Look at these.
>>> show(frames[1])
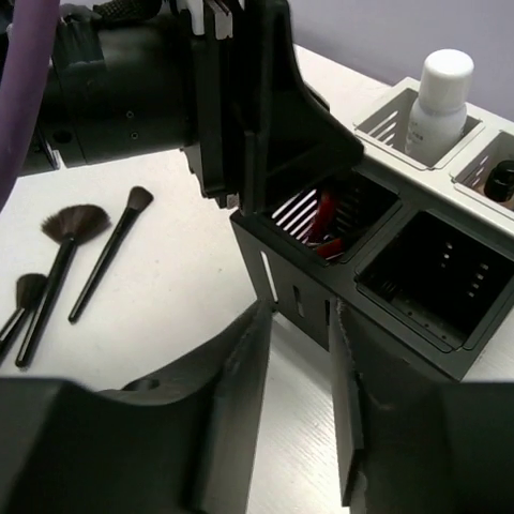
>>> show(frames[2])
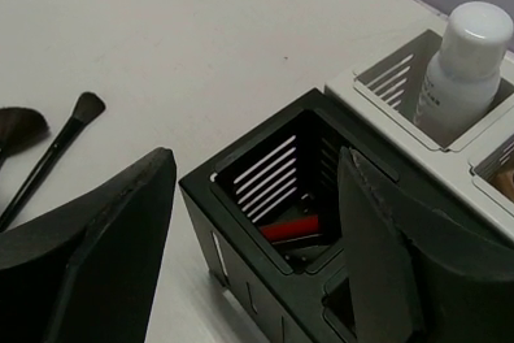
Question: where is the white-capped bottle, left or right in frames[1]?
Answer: right

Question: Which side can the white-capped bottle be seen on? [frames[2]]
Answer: right

